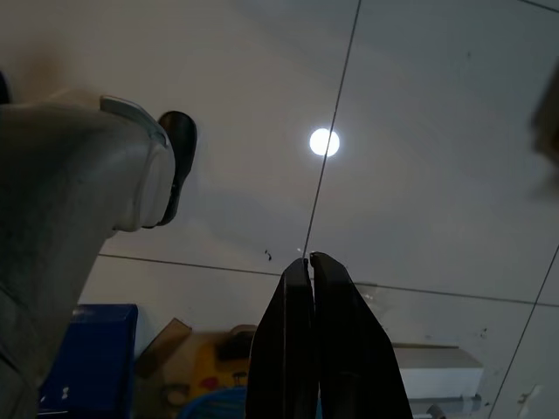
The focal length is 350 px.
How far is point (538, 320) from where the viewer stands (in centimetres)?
84.0

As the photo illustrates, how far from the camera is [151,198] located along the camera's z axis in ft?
0.898

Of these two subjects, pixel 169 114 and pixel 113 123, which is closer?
pixel 113 123

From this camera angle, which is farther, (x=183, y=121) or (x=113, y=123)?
(x=183, y=121)

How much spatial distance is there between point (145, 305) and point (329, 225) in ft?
1.247

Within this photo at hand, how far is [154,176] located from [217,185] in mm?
376

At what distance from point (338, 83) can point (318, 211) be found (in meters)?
0.232

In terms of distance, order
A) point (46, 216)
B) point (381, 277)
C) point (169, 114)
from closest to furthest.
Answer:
1. point (46, 216)
2. point (169, 114)
3. point (381, 277)

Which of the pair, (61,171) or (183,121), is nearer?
(61,171)

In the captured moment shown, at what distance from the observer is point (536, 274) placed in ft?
2.657

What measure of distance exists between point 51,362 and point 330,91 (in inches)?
22.46

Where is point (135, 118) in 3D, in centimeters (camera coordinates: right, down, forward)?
(-9.8, -5.9, 24.0)

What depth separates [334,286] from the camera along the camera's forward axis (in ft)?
0.274

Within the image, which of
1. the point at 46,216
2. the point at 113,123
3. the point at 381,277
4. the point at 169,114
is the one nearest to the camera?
the point at 46,216

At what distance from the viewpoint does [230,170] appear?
62.8cm

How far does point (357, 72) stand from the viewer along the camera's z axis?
2.001ft

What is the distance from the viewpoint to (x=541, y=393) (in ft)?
2.929

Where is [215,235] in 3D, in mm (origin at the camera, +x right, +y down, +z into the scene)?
(-119, 55, 653)

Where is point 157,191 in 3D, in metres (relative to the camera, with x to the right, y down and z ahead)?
(-0.101, -0.012, 0.293)

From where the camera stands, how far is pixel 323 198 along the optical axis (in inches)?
26.30

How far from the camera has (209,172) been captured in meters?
0.624

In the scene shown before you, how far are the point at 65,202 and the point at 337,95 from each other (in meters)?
0.555

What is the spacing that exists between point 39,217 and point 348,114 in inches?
22.77
